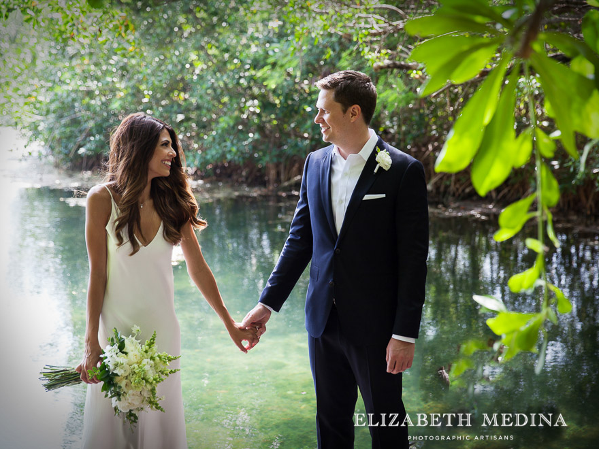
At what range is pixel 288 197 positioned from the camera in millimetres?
11296

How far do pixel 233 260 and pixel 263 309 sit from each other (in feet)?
13.9

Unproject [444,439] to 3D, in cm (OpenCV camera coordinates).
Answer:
(75, 111, 299)

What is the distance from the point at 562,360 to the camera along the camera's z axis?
3.95 meters

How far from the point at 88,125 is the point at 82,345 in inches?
309

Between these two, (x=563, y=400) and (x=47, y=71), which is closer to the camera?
(x=563, y=400)

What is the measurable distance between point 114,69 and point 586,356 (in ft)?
30.7

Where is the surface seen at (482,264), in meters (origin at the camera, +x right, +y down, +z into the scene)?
(2.03, 0.45, 6.45)

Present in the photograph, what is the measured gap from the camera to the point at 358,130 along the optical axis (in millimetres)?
2264

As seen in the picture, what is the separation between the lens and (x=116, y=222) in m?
2.23

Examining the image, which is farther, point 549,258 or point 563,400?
point 549,258

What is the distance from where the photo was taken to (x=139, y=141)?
2.29m

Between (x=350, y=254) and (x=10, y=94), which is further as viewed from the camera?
(x=10, y=94)

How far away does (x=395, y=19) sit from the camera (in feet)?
25.3

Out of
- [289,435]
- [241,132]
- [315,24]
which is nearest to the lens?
[289,435]

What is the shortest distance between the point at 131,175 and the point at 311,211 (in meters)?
0.73

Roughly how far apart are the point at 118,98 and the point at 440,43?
10.9 meters

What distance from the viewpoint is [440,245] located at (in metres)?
7.43

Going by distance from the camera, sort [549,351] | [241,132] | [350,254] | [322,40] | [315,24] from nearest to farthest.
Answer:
[350,254]
[549,351]
[315,24]
[322,40]
[241,132]

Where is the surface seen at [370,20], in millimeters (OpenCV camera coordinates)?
(705, -2027, 5759)

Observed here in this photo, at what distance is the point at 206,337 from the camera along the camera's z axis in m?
4.41

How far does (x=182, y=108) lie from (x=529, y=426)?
9.48m

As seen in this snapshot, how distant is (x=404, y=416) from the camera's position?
221 centimetres
